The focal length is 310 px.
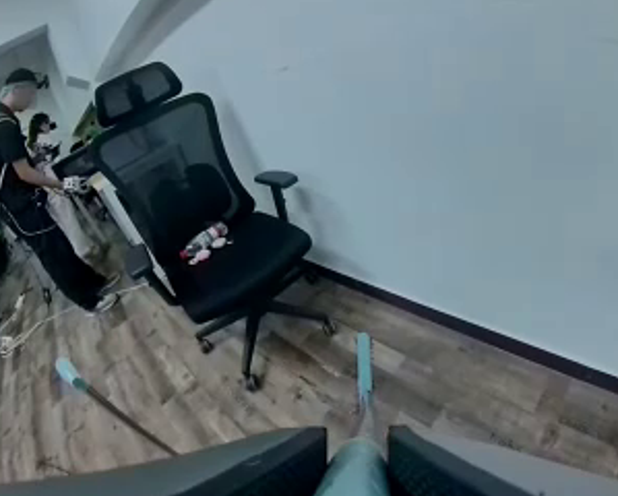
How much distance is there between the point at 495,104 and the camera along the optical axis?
1.895ft

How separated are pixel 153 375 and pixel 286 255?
98.2 centimetres

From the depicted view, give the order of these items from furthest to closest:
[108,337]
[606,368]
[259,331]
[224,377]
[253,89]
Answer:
[108,337], [259,331], [224,377], [253,89], [606,368]

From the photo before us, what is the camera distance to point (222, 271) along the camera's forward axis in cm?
112.8

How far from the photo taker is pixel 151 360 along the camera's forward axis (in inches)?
60.37

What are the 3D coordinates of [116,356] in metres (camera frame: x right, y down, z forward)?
(-1.138, 0.604, 1.655)

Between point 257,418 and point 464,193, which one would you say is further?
point 257,418

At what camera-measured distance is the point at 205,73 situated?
1355mm

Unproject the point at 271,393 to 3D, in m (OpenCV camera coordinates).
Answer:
(-0.158, 0.565, 1.147)

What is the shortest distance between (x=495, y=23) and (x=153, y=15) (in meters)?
1.627

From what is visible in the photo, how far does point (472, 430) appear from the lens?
77.1 centimetres

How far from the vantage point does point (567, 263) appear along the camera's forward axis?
24.50 inches

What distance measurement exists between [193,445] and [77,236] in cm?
296.1

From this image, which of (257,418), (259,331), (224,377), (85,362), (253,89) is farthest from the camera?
(85,362)

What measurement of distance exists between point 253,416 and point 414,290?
79.4cm

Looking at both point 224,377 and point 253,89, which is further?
point 224,377

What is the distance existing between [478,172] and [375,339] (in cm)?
77.1

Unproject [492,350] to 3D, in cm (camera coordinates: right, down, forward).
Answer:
(66.1, 36.9, 96.1)

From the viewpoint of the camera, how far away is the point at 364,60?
0.763 metres

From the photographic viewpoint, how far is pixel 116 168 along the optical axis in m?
1.150

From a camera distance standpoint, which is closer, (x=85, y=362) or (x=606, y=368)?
(x=606, y=368)

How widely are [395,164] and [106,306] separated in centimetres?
226.9

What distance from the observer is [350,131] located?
37.29 inches
